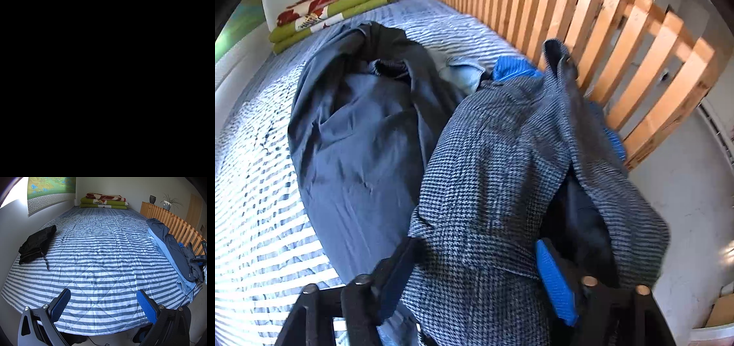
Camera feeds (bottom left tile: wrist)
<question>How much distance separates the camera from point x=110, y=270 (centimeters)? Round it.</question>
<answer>29 cm</answer>
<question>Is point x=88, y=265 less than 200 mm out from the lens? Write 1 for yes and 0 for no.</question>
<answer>0</answer>
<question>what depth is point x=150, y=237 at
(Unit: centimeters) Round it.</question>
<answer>45 cm</answer>
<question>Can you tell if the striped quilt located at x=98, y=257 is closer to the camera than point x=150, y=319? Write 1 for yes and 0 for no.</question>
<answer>0</answer>
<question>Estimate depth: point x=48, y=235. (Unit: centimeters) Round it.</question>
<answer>37 cm</answer>
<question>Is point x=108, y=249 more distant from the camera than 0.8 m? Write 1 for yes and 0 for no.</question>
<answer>0</answer>
